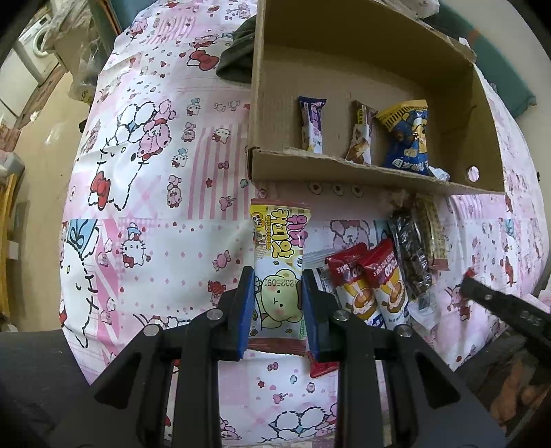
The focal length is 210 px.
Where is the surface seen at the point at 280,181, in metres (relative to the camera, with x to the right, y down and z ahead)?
(0.003, -0.036, 0.190)

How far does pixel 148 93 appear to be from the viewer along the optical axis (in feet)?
0.642

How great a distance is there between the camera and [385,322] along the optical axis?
150 millimetres

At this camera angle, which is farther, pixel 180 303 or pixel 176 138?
pixel 176 138

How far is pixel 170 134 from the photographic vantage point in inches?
7.36

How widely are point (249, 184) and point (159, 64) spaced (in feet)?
0.796

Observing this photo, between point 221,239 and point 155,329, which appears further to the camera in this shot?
point 221,239

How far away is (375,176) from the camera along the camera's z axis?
130mm

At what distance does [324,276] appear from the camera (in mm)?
164

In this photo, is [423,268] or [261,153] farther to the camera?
[423,268]

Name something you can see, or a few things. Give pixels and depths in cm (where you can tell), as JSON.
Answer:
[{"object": "purple-white bar", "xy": [312, 125], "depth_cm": 18.4}, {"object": "brown bar", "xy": [361, 138], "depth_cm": 19.4}, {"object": "blue-yellow bag", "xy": [409, 138], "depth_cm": 17.8}, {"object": "yellow-green cookie packet", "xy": [279, 248], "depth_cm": 12.0}, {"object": "cardboard box", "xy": [344, 173]}, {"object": "dark garment", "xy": [238, 59], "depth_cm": 19.6}]

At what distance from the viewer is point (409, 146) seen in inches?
7.00

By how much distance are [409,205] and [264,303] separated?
193mm

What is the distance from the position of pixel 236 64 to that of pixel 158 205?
187 mm

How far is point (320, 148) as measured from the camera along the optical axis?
19.0cm

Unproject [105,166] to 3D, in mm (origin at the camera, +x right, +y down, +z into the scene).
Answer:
(-188, -59, 171)

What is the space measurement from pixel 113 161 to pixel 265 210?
7.31 inches

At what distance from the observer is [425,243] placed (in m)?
0.188
